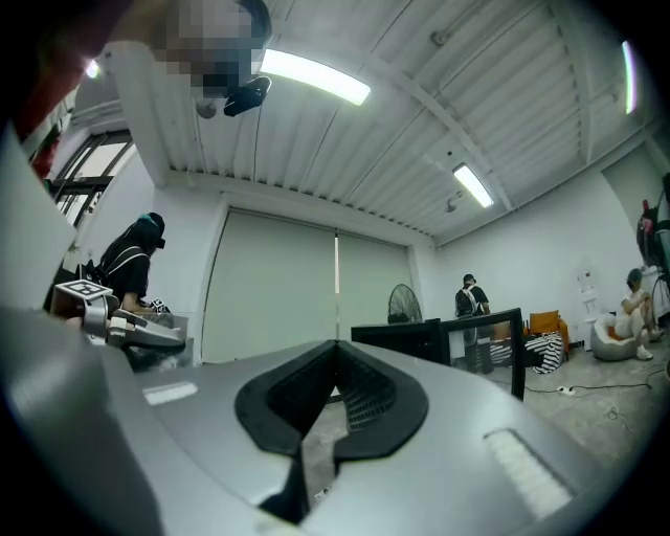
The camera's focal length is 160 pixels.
From where the picture was taken, the surface at (293, 140) is about 4.7 feet away.
The Euclidean distance from the surface at (260, 298) to the surface at (293, 140) measures 6.2 feet.
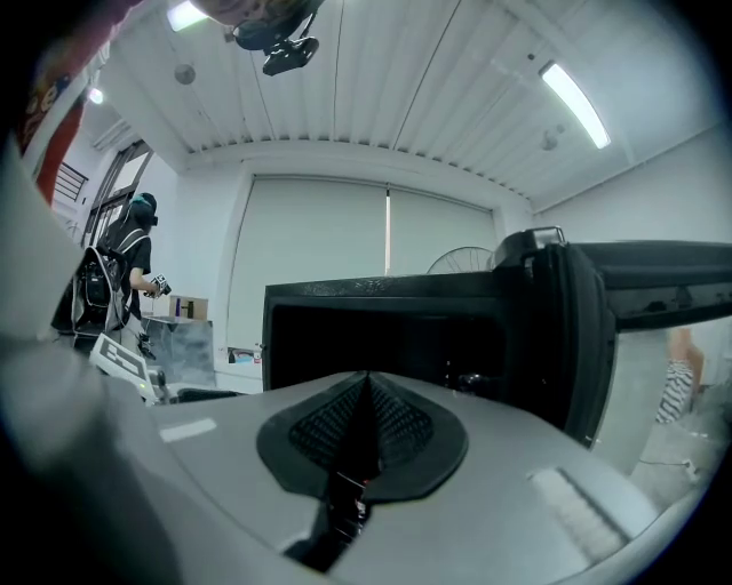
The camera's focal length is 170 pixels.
From where the picture was taken, the surface at (257, 190) is about 5.6 feet away.
The Euclidean distance from the surface at (293, 251) to the surface at (214, 214) measures 3.3 feet.
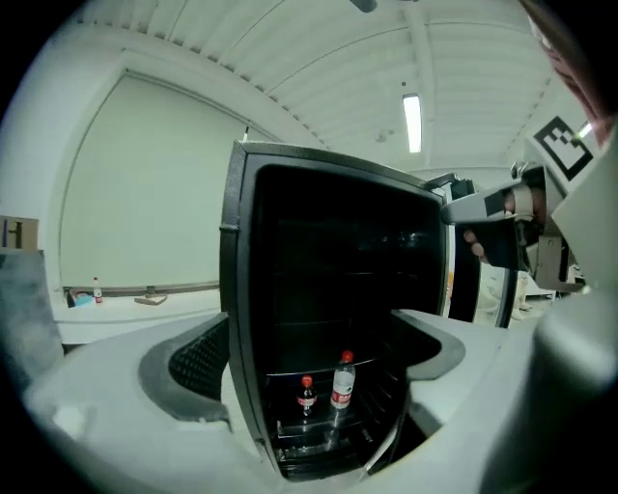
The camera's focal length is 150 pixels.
From where the picture was taken, the surface at (248, 148) is about 0.5 feet away.
The Euclidean distance from the surface at (193, 260) to the surface at (183, 206) measures 1.7 feet.
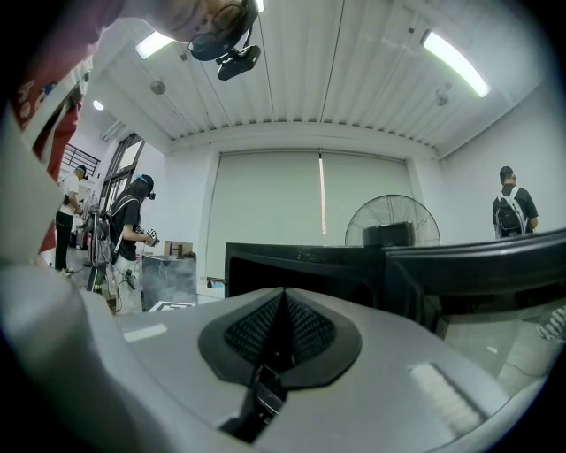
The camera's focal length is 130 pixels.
From where the picture was taken, the surface at (227, 210) is about 6.2 feet away.
The Euclidean distance from the surface at (249, 181) to the surface at (271, 202) measures 1.6 feet.
